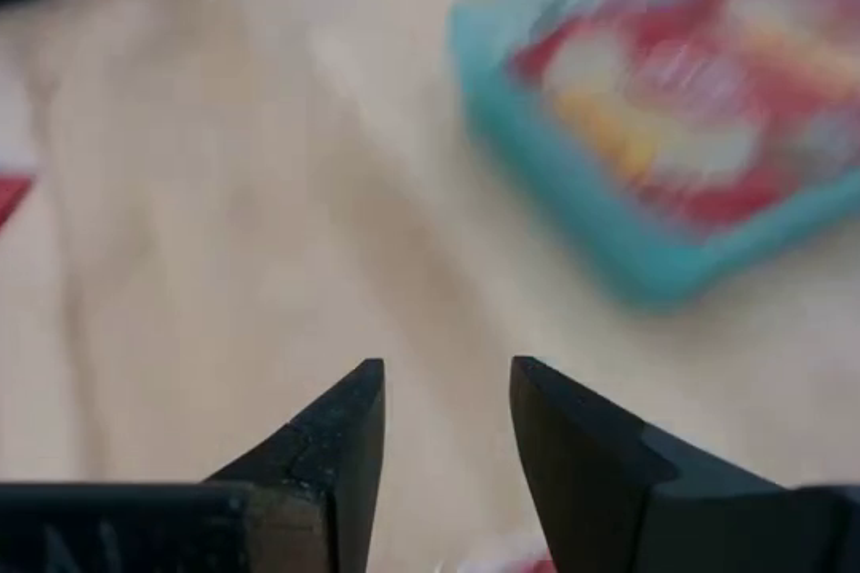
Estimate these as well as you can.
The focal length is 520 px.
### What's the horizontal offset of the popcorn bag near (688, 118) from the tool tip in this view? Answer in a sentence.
The arm's lateral step to align the jaws with the popcorn bag near (688, 118) is 12 centimetres to the right.

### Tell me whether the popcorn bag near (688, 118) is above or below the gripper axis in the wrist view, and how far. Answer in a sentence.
Measured in the wrist cam image, the popcorn bag near (688, 118)'s vertical distance from the end effector's aim line is 5 centimetres up.

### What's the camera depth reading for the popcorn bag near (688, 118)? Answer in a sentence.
From the lens, the popcorn bag near (688, 118) is about 23 centimetres away.

